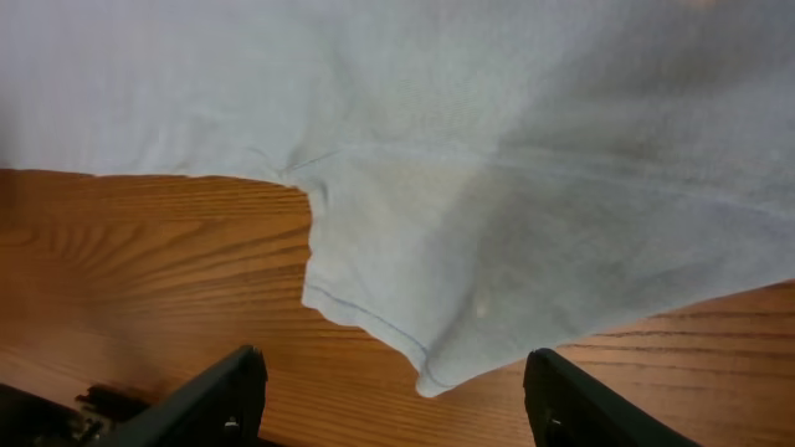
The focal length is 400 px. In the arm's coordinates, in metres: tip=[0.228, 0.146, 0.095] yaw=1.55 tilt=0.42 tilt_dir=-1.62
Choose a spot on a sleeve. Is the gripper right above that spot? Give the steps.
Sleeve: at (498, 212)
Going straight down, the gripper lands at: (488, 214)
Gap right in the picture: about 0.005 m
Gap up in the picture: about 0.002 m
Picture right, in the arm's axes = (cos(yaw), sin(yaw)) = (cos(1.55), sin(1.55)) = (0.021, 1.000)
Picture up, in the arm's axes = (-sin(yaw), cos(yaw)) = (-1.000, 0.021)
Move = gap right * picture right + gap up * picture up = 0.005 * (0.021, 1.000) + 0.002 * (-1.000, 0.021) = (-0.002, 0.005) m
Target = tip + move = (0.228, 0.146) + (-0.002, 0.005) = (0.226, 0.151) m
Length of the move = sqrt((-0.002)^2 + 0.005^2) = 0.005 m
Lined up (within 0.02 m)? 0.005 < 0.02, so yes
